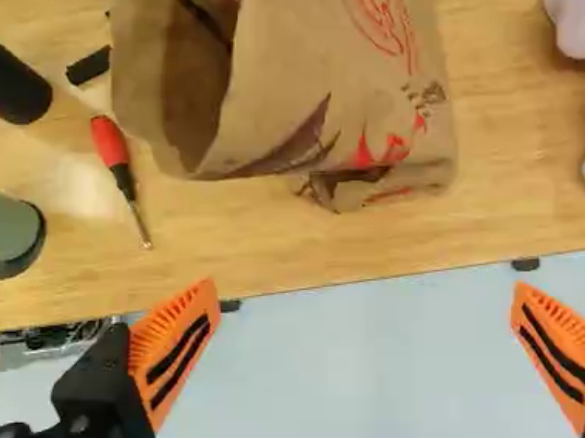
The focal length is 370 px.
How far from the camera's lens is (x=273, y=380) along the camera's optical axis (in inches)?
41.61

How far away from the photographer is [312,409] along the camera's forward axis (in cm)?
101.7

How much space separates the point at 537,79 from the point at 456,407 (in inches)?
34.39

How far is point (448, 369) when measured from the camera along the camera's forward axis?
3.117 feet

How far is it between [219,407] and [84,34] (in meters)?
0.94

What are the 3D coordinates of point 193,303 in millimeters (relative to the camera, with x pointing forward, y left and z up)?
(168, 41, -36)

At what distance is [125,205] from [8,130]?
200mm

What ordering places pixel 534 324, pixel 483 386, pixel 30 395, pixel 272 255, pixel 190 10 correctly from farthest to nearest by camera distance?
pixel 30 395 → pixel 483 386 → pixel 272 255 → pixel 190 10 → pixel 534 324

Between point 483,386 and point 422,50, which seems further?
point 483,386

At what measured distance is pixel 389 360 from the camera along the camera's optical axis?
0.99 metres

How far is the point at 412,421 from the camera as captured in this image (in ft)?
3.10

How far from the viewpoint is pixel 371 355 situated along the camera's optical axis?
3.306 ft

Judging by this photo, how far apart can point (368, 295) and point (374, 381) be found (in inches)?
9.13

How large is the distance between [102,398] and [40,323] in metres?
0.41

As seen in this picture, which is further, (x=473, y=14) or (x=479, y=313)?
(x=479, y=313)

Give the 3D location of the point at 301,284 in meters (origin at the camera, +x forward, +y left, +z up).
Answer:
(0.405, -0.012, -0.071)

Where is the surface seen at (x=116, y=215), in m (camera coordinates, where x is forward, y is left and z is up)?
(0.473, 0.199, 0.005)

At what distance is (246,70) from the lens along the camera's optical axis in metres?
0.12

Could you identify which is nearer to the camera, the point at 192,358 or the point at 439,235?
the point at 192,358

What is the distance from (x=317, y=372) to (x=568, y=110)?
0.90 m

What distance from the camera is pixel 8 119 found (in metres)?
0.51

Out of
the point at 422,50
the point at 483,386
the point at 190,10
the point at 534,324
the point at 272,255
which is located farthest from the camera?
the point at 483,386

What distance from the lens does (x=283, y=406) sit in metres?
1.04
